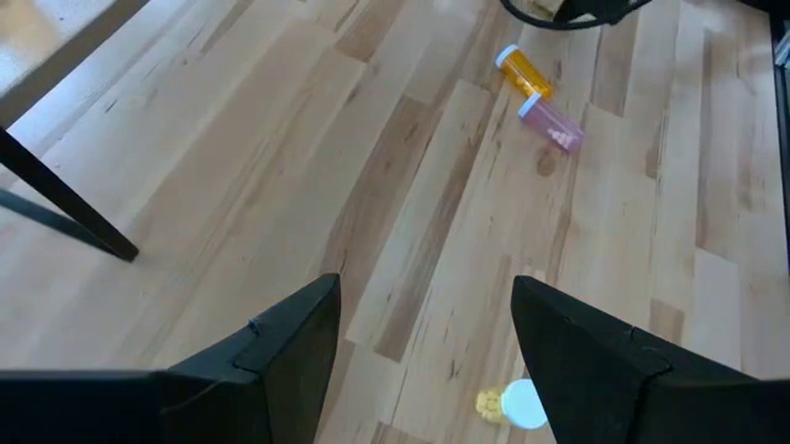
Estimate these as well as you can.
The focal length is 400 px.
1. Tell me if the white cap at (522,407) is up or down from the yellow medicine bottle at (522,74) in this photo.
down
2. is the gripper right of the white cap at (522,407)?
no
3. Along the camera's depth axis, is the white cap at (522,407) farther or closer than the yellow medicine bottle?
closer
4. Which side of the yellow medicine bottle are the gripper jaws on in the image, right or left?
left
